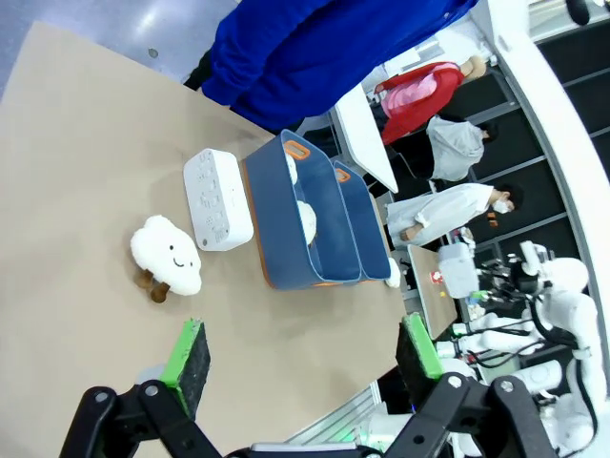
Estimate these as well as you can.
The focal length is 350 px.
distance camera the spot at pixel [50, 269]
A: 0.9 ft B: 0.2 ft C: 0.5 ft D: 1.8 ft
A: 0.9 ft
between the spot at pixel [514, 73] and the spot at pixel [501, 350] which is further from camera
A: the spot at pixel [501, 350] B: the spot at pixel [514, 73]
B: the spot at pixel [514, 73]
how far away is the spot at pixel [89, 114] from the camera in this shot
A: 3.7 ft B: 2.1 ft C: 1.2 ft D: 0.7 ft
C: 1.2 ft
